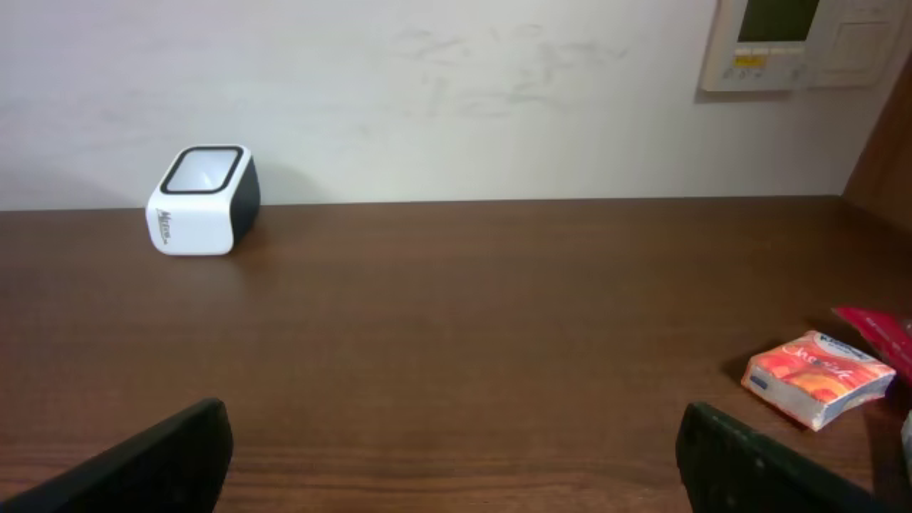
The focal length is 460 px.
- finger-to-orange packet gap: 32.4 cm
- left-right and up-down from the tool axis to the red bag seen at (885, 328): right: 32.1 cm, down: 12.0 cm
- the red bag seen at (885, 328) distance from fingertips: 40.7 cm
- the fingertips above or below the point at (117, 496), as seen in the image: above
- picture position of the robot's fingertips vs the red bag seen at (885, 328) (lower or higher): lower
